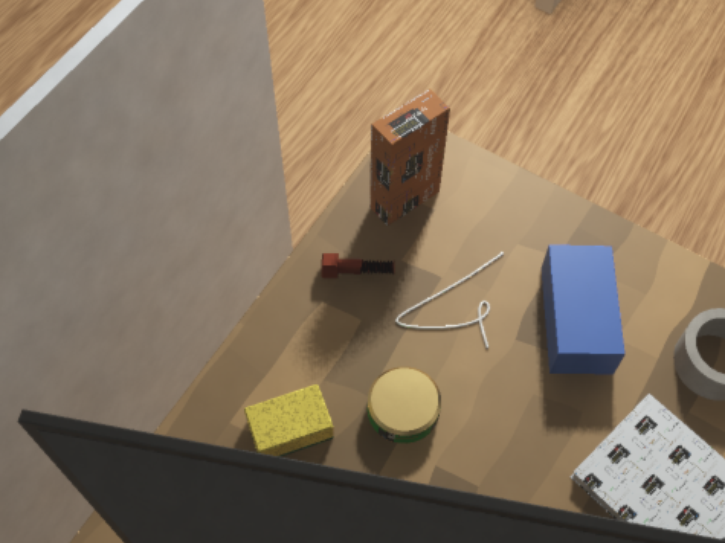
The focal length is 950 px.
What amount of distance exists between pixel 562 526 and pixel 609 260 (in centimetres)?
65.7

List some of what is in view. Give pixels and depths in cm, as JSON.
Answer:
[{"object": "bolt", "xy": [353, 266], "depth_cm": 118.5}, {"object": "box", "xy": [408, 156], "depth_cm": 114.0}, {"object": "book", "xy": [675, 481], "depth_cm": 105.2}]

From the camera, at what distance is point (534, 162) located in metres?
2.189

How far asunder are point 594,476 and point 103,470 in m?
0.616

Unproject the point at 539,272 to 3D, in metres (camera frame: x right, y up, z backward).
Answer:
(0.227, -0.001, -1.210)

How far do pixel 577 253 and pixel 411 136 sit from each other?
25.2cm

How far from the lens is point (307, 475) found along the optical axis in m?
0.552

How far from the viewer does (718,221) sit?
211.1 centimetres

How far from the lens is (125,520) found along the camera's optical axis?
74.1 centimetres

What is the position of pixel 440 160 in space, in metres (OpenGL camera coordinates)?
(0.099, 0.140, -1.204)

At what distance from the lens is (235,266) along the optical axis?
5.607 ft

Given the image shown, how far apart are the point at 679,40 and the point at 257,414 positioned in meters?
1.767

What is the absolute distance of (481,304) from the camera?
1.182 m

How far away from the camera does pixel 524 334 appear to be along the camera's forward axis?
3.822 ft

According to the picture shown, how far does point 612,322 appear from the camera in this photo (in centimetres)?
110.9
